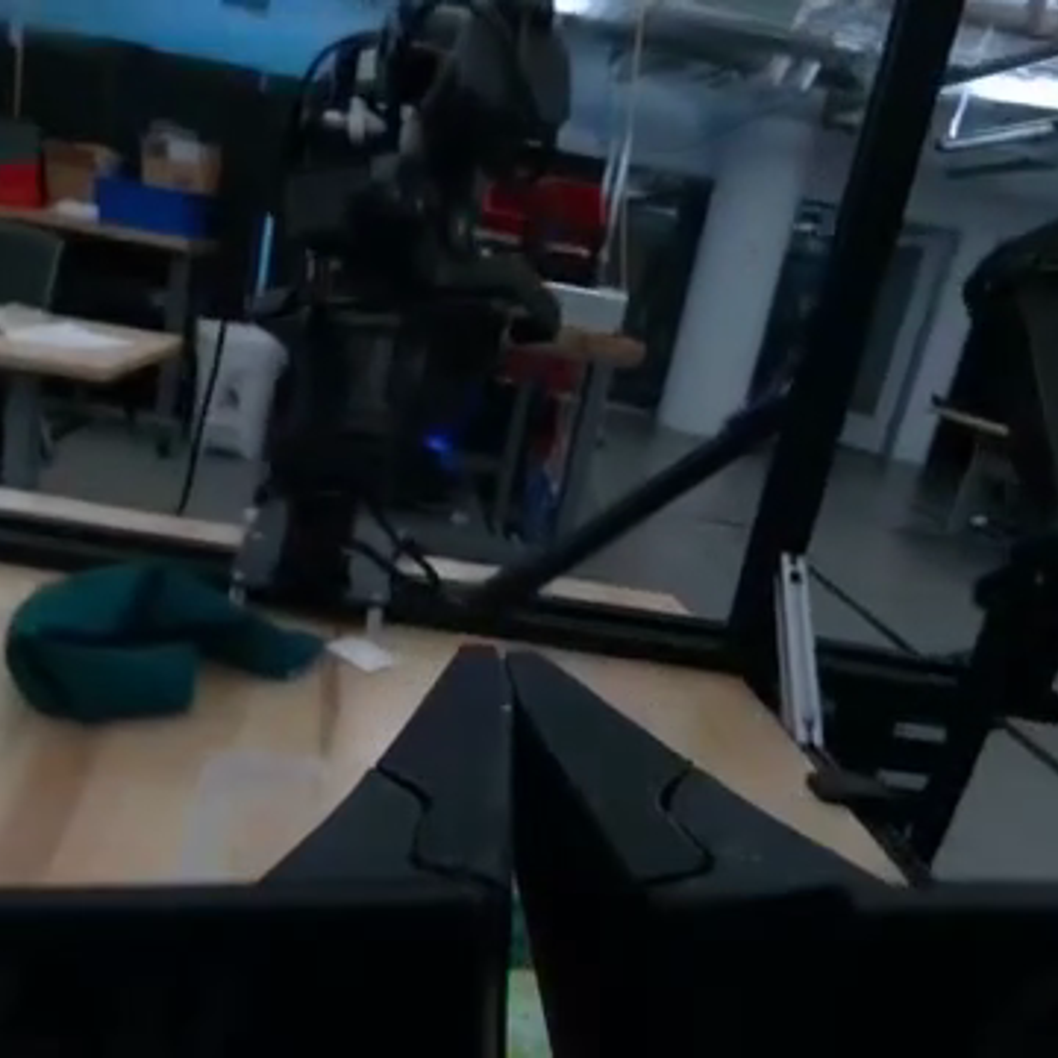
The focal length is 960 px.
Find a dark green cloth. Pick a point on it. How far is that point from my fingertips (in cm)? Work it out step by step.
Where the fingertips would meet: at (505, 705), depth ≈ 11.0 cm
Dark green cloth: at (113, 633), depth ≈ 57.2 cm
Ahead = object depth - fingertip depth = 57.2 - 11.0 = 46.2 cm
Right of the fingertips ≈ -19.3 cm
Down from the fingertips ≈ 3.8 cm
Distance = √(ahead² + right² + down²) = √(46.2² + (-19.3)² + 3.8²) = 50.2 cm
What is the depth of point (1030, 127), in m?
5.05
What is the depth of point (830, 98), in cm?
518.7
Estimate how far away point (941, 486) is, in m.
5.13
